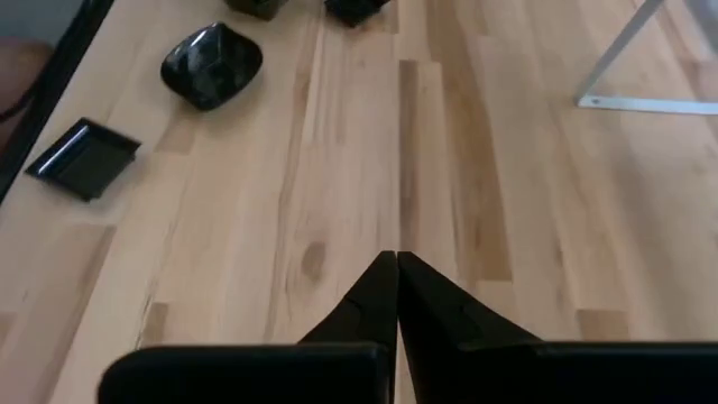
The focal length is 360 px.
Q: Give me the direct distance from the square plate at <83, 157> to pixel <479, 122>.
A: 0.351 m.
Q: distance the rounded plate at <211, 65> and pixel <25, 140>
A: 0.169 m.
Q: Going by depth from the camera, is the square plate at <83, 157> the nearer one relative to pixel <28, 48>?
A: Yes.
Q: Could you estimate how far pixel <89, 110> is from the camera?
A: 0.329 m.
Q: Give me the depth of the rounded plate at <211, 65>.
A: 0.352 m.
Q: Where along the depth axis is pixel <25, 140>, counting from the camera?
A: 0.309 m.
